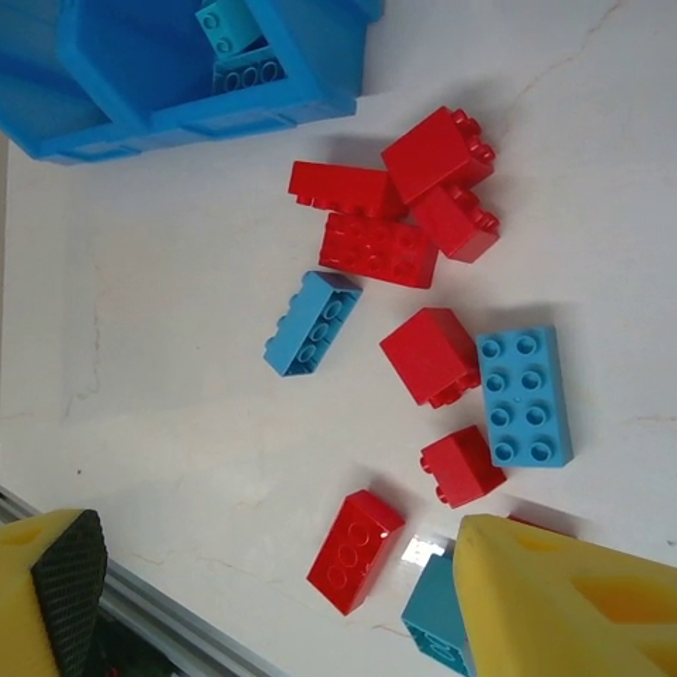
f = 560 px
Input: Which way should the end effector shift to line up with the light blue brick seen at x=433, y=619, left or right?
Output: right
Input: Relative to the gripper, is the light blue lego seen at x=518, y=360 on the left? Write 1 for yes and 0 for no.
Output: 0
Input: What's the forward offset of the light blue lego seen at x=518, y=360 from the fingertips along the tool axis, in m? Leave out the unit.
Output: 0.155
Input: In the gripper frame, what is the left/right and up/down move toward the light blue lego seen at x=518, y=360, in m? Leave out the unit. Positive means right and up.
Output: (0.112, -0.051)
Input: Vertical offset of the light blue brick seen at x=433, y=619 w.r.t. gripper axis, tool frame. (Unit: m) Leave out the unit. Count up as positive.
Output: -0.171
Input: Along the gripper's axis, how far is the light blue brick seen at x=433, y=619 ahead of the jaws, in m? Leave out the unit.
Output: 0.110
